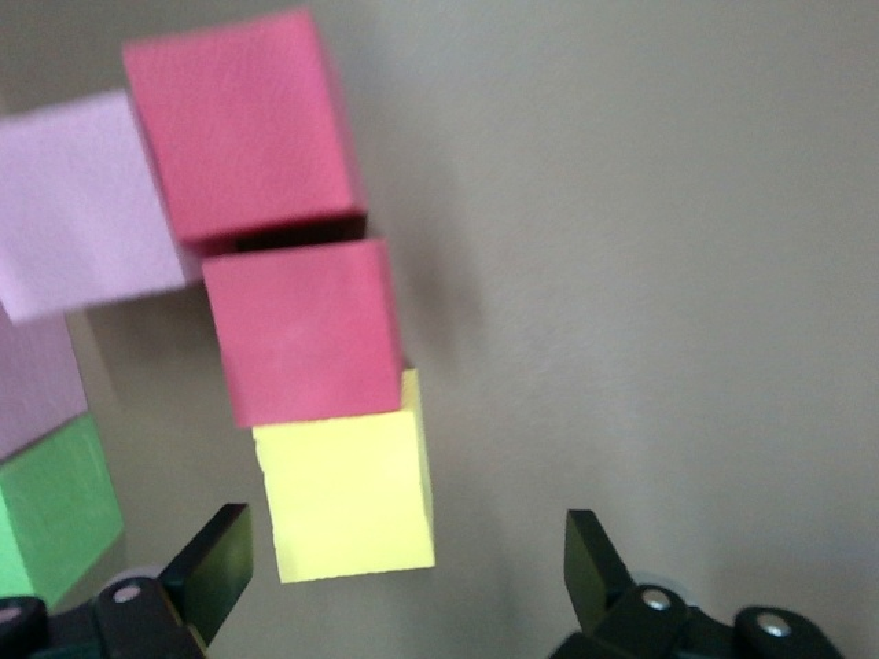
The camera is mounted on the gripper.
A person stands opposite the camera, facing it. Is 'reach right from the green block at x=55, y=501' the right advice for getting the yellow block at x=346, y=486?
No
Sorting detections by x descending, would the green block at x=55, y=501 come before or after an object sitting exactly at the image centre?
After
